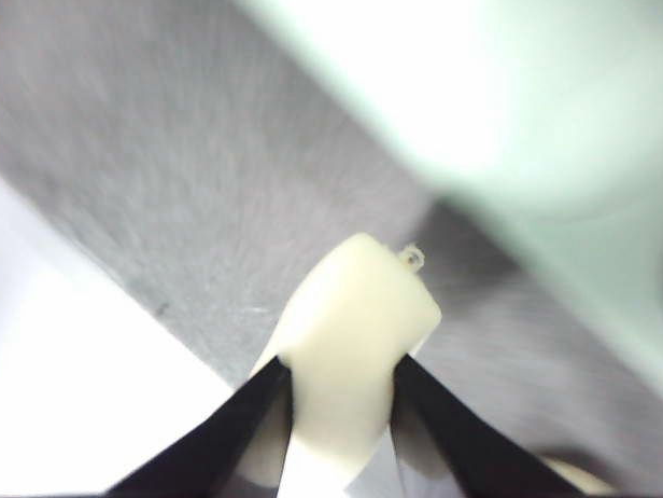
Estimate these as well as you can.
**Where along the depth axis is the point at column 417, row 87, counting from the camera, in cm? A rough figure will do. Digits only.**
17

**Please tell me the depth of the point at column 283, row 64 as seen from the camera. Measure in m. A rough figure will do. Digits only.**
0.20

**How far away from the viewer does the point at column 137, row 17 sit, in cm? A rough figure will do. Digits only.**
21

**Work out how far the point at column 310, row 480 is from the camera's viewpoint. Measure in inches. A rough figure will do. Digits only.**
4

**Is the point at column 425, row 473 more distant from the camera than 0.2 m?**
no

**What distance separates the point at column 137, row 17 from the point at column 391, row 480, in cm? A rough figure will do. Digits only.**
24

